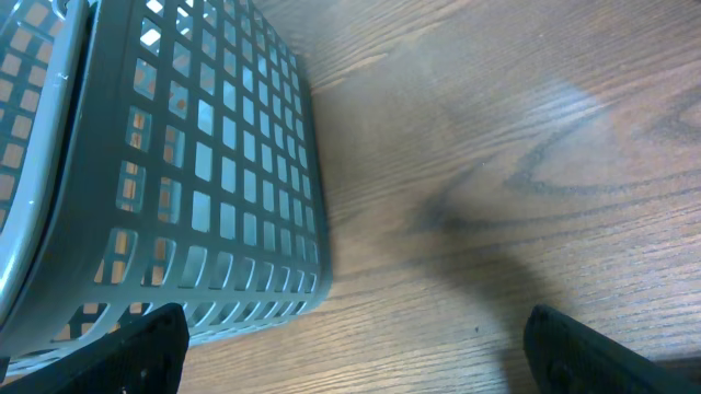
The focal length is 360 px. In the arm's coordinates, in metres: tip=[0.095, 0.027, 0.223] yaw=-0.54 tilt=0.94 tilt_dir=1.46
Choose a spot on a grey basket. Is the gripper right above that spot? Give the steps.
Grey basket: at (176, 208)
Going straight down, the gripper lands at: (493, 330)
Offset right in the picture ≈ -0.129 m
Offset up in the picture ≈ 0.061 m
Picture right, in the arm's axes = (cos(yaw), sin(yaw)) = (cos(-0.54), sin(-0.54)) = (0.858, -0.514)
Picture up, in the arm's axes = (-sin(yaw), cos(yaw)) = (0.514, 0.858)
Move = offset right × picture right + offset up × picture up = -0.129 × (0.858, -0.514) + 0.061 × (0.514, 0.858) = (-0.079, 0.119) m
Target = tip + move = (0.095, 0.027) + (-0.079, 0.119) = (0.016, 0.146) m
Distance to move = √((-0.079)² + 0.119²) = 0.143 m
Lined up (within 0.02 m)? 0.143 ≥ 0.02, so no
